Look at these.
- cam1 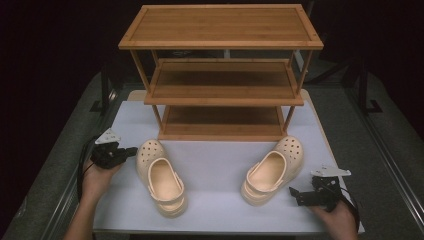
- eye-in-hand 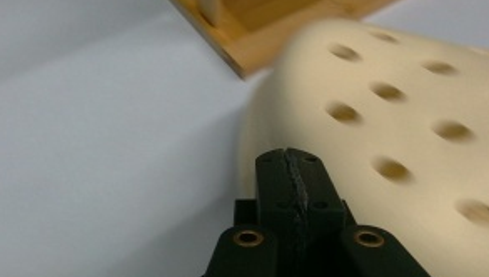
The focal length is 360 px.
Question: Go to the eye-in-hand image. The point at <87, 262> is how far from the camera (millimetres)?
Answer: 152mm

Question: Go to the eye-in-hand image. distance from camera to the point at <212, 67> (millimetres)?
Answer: 209mm

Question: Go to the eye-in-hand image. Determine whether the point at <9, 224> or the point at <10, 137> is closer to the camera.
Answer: The point at <9, 224>

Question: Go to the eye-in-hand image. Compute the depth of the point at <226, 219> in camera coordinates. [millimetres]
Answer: 161mm

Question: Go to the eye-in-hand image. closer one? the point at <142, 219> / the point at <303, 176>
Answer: The point at <303, 176>

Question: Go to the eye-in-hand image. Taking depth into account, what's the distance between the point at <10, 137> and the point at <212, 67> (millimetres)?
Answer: 111mm

